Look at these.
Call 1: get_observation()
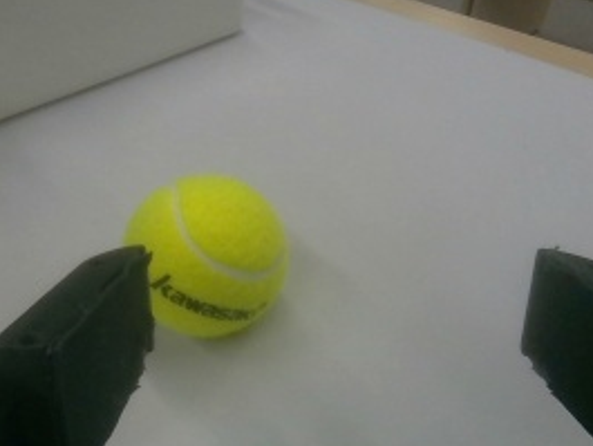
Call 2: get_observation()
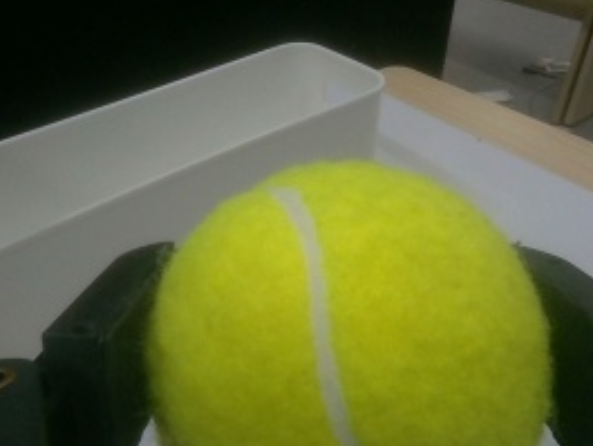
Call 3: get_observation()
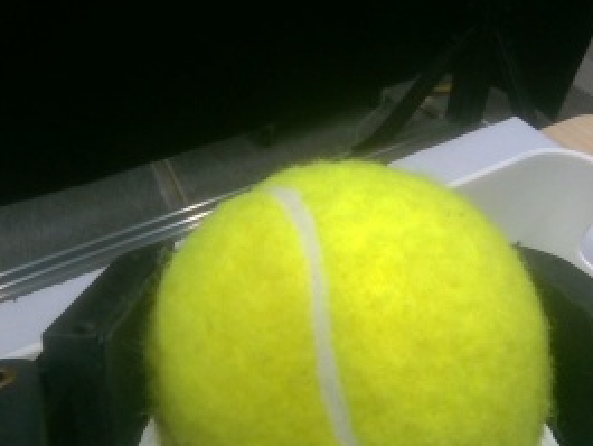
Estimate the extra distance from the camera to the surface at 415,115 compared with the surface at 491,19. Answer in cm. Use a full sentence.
Relative to the surface at 491,19, the surface at 415,115 is further back by 32 centimetres.
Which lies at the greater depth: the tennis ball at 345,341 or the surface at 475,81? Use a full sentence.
Of the two, the tennis ball at 345,341 and the surface at 475,81, the farther is the surface at 475,81.
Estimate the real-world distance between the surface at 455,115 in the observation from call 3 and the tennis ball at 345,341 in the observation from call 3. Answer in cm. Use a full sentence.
The estimated distance from the tennis ball at 345,341 in the observation from call 3 to the surface at 455,115 in the observation from call 3 is 154 centimetres.
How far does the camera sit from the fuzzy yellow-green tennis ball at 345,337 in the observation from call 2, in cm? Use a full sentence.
Relative to the camera, the fuzzy yellow-green tennis ball at 345,337 in the observation from call 2 sits at a depth of 6 centimetres.
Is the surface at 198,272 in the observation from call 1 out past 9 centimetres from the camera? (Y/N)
Y
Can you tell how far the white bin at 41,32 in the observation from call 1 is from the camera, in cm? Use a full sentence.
The white bin at 41,32 in the observation from call 1 is at a depth of 33 centimetres.
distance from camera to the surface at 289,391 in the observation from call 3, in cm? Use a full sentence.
From where the picture was taken, the surface at 289,391 in the observation from call 3 is about 6 centimetres away.
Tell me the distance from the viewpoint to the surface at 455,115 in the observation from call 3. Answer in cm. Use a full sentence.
The distance between the lens and the surface at 455,115 in the observation from call 3 is 149 centimetres.
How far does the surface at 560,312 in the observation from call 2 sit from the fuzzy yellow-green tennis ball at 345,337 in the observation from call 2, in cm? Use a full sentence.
A string stretched from the fuzzy yellow-green tennis ball at 345,337 in the observation from call 2 to the surface at 560,312 in the observation from call 2 would measure 4 centimetres.
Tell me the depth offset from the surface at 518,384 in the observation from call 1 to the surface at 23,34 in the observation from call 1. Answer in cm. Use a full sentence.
The surface at 23,34 in the observation from call 1 is more remote from the camera than the surface at 518,384 in the observation from call 1 by 13 centimetres.
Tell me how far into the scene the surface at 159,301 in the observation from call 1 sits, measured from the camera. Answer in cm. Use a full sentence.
Looking through the camera, the surface at 159,301 in the observation from call 1 is about 18 centimetres away.
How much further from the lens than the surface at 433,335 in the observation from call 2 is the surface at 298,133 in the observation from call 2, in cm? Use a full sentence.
Seen from the camera, the surface at 298,133 in the observation from call 2 lies further off than the surface at 433,335 in the observation from call 2 by about 21 centimetres.
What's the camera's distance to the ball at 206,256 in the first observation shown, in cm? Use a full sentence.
The depth of the ball at 206,256 in the first observation shown is 17 centimetres.
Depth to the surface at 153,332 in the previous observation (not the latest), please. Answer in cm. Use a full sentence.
The surface at 153,332 in the previous observation (not the latest) sits 7 centimetres from the camera.
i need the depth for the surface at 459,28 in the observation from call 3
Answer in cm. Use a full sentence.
The distance between the lens and the surface at 459,28 in the observation from call 3 is 128 centimetres.
